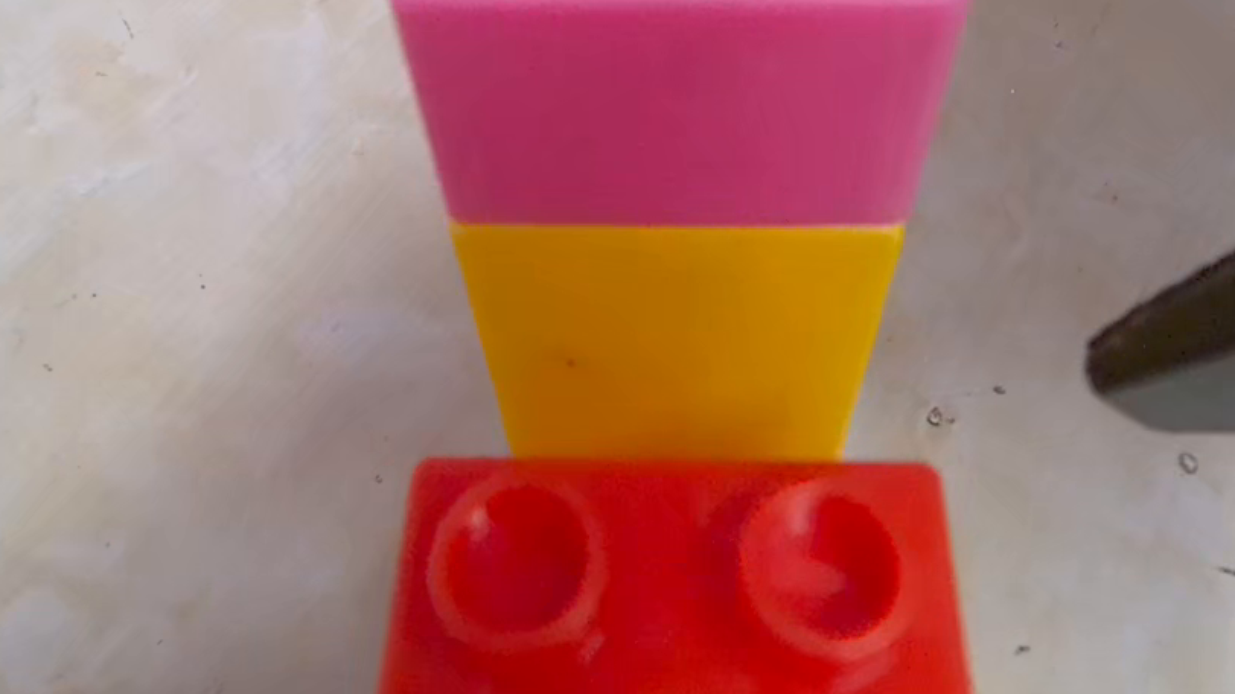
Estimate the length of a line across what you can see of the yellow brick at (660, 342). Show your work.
Real size ≈ 3.1 cm
Edge pixels: (482, 341), (874, 344)
Size in pixels = √((874 - 482)² + (344 - 341)²) = 392 px
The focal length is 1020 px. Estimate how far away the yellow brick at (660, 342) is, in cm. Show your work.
Depth = focal length × real size / size in pixels = 1020 × 3.1 / 392 = 8.1 cm
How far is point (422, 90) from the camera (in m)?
0.062
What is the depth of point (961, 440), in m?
0.167
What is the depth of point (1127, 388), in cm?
9.2
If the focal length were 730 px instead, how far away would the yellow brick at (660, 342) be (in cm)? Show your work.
Depth = focal length × real size / size in pixels = 730 × 3.1 / 392 = 5.8 cm
